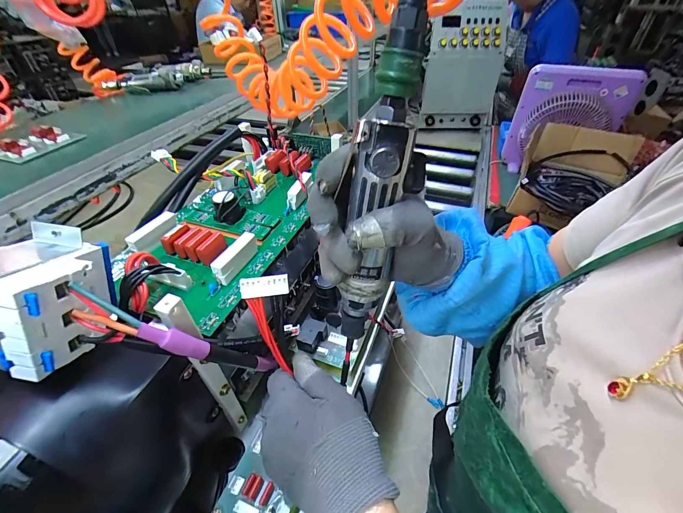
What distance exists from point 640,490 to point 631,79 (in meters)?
1.223

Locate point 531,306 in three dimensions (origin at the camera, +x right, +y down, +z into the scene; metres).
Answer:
(0.150, 0.039, 0.250)

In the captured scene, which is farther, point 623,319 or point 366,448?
point 366,448

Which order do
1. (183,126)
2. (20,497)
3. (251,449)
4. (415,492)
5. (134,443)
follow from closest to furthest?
1. (20,497)
2. (134,443)
3. (251,449)
4. (415,492)
5. (183,126)

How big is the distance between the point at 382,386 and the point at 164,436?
47.6 centimetres

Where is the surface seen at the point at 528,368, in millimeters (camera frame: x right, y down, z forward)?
(129, 77, 219)

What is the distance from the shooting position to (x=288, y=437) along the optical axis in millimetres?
218

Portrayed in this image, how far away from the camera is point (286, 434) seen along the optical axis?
218 mm

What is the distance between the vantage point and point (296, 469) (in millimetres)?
212

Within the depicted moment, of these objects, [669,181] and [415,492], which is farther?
[415,492]

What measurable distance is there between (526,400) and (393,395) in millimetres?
444

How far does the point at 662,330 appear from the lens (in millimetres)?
165

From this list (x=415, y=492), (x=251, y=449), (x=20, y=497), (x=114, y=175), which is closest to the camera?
(x=20, y=497)

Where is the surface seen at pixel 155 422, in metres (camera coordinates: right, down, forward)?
(-0.124, 0.110, 0.212)

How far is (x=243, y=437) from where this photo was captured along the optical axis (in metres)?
0.319

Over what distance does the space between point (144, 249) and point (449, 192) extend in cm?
111.1

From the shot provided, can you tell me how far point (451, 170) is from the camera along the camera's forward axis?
51.98 inches

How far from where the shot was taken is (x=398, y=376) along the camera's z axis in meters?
0.646

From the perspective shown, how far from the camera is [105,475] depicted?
0.181 metres

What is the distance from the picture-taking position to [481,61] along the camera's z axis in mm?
1337

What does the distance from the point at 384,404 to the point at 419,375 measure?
97mm

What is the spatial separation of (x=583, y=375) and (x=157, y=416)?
26.9 cm

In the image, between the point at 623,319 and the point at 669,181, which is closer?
the point at 623,319
